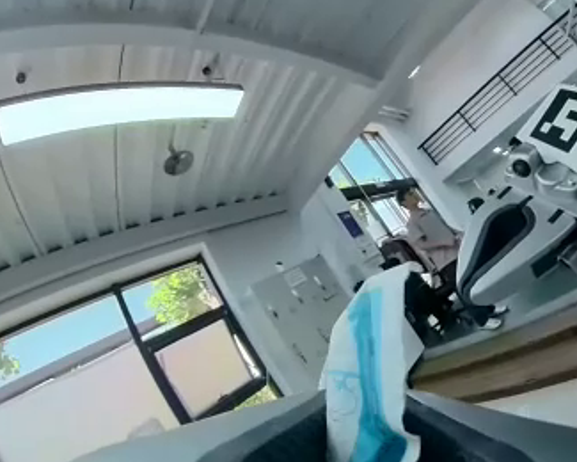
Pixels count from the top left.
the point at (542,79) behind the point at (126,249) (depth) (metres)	2.6
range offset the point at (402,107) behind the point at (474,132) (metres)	1.7
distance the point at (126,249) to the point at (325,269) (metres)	2.2
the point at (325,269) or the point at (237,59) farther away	point at (325,269)
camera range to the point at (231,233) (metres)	3.5
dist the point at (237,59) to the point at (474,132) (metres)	8.8
